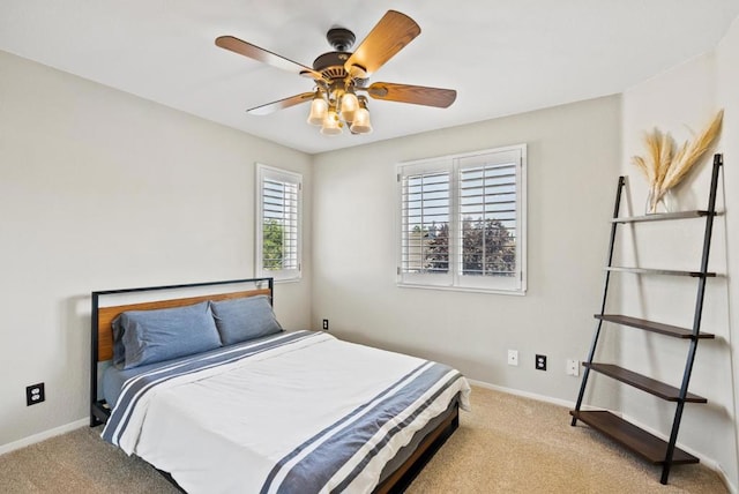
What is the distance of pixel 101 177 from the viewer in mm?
2646

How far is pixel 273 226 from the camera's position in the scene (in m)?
3.98

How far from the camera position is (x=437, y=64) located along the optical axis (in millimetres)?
2316

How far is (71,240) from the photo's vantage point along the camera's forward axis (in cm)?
249

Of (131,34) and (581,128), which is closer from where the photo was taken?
(131,34)

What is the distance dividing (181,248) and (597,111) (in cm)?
367

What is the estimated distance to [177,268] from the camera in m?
3.11

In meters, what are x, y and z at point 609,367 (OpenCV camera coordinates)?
(1.74, 0.87, 2.55)

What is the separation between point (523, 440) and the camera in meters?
2.42

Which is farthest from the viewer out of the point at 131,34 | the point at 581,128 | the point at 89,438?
the point at 581,128

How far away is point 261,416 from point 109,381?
134cm

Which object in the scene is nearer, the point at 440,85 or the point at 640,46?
the point at 640,46

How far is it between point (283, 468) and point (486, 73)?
2.59 m

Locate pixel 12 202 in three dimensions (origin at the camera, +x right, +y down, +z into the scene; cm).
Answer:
(-228, -28, 225)

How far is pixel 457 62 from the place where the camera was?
230 cm

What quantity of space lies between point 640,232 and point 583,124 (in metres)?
0.96

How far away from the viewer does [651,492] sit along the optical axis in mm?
1910

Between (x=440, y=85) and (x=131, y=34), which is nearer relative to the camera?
(x=131, y=34)

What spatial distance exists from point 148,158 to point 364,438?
275cm

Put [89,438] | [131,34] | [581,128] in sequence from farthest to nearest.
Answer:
[581,128]
[89,438]
[131,34]

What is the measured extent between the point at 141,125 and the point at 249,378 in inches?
87.4

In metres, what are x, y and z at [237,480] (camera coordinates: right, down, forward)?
(-0.54, 0.95, 1.43)

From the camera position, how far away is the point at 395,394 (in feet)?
6.82
